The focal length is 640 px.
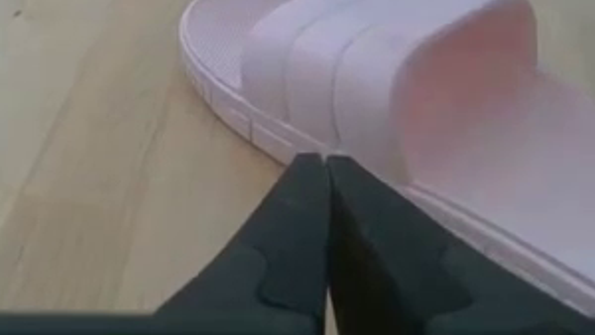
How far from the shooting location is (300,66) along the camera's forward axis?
217mm

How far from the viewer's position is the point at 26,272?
0.692ft

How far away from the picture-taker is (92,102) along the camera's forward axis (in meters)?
0.268

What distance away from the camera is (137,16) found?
31.2 centimetres

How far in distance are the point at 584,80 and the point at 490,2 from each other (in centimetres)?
9.9

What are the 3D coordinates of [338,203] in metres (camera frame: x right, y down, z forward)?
(0.005, 0.005, 0.089)

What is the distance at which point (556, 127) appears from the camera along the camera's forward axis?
0.243 metres

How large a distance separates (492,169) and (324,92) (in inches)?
2.55

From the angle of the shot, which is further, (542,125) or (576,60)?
(576,60)

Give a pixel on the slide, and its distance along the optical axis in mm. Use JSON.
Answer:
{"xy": [480, 137], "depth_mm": 234}

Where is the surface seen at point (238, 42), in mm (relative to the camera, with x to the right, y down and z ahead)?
(-26, -56, 281)

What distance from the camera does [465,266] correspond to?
0.071 metres

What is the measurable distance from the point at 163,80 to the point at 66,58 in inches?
1.91

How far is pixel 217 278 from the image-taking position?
67mm

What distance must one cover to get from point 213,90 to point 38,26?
0.350 feet

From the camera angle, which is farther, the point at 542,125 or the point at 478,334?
the point at 542,125

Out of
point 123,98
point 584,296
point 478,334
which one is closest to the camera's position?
point 478,334

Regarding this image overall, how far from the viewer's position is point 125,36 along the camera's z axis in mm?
301
